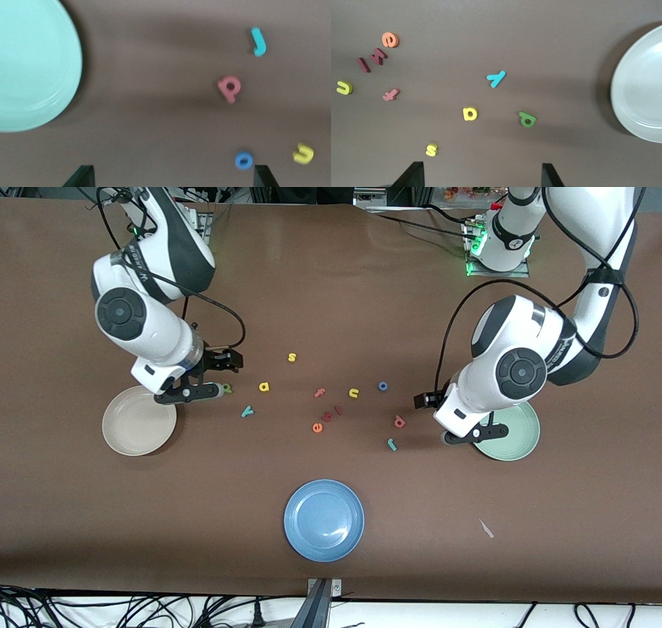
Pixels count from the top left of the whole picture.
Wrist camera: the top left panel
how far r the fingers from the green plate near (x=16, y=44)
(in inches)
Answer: 10.1 inches from the fingertips.
